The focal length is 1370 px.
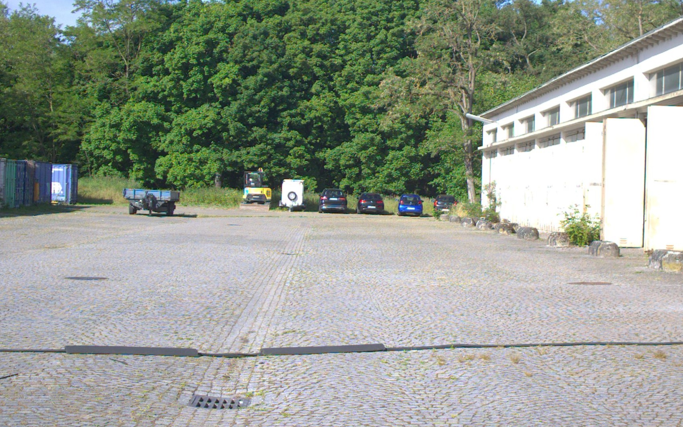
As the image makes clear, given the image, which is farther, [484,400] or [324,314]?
[324,314]

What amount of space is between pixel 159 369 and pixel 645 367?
14.0 feet

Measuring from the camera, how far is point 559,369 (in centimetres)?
1205

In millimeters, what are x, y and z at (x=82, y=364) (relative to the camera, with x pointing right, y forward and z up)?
(-2240, 11909, -1299)

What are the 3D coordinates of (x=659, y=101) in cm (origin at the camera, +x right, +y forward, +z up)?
(872, 3778, 306)

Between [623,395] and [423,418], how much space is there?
6.34 ft

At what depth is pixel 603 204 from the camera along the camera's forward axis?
1601 inches

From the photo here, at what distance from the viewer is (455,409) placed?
394 inches

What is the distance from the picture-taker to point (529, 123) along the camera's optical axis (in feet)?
203

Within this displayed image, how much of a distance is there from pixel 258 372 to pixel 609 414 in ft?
11.9

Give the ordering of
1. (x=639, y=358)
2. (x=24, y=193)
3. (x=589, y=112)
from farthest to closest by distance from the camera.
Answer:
(x=24, y=193) > (x=589, y=112) > (x=639, y=358)

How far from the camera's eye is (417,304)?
1905cm

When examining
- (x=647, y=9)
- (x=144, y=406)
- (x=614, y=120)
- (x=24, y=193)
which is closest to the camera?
(x=144, y=406)

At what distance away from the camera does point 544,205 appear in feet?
185

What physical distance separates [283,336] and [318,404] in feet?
15.6

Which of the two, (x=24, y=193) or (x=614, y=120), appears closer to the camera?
(x=614, y=120)

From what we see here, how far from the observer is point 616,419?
9527 millimetres

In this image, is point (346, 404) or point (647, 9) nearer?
point (346, 404)

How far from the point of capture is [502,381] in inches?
448

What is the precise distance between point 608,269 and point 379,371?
1636 centimetres

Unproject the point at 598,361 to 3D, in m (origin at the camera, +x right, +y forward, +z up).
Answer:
(2.36, 12.65, -1.35)

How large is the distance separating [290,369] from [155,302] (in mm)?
6275

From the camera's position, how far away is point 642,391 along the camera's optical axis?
10793 millimetres
